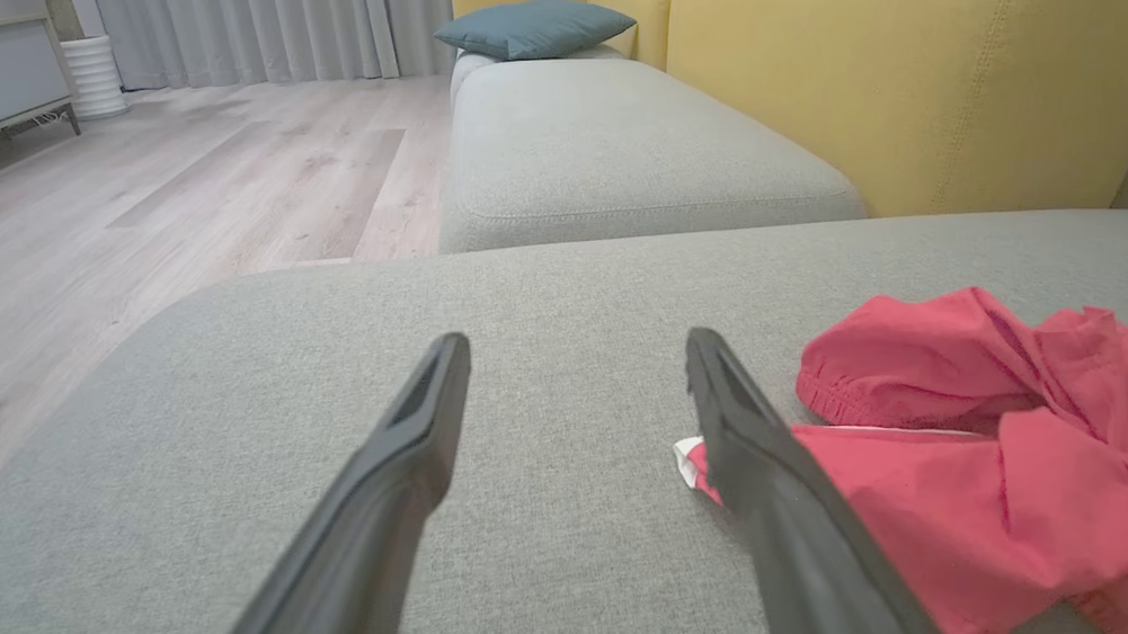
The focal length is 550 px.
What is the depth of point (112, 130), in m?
2.435
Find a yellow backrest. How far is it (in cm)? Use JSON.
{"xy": [942, 35], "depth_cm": 63.1}
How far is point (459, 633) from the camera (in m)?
0.205
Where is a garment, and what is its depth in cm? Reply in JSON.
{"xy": [1053, 465], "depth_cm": 18.6}
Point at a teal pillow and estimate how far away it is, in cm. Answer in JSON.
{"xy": [547, 26], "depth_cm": 162.2}
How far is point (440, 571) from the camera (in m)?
0.224
